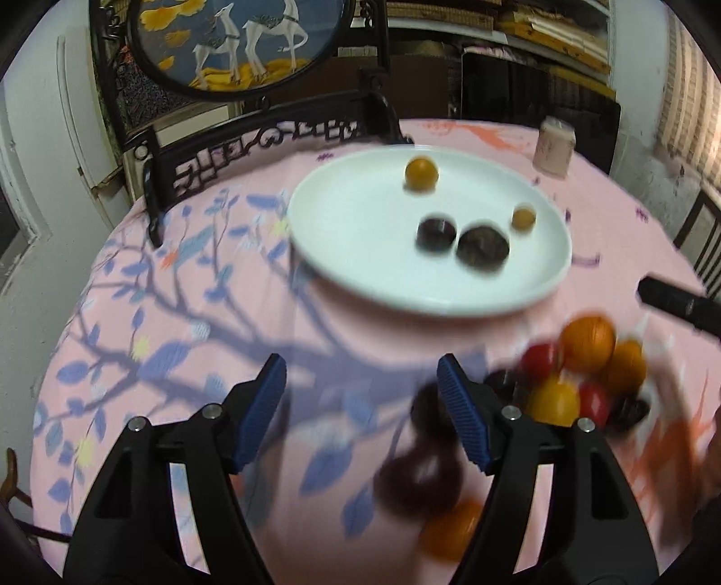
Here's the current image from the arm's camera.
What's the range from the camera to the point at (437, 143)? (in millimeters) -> 408 mm.
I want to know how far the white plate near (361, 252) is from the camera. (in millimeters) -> 223 mm, roughly.
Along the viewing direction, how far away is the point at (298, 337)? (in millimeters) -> It's 174 mm away.
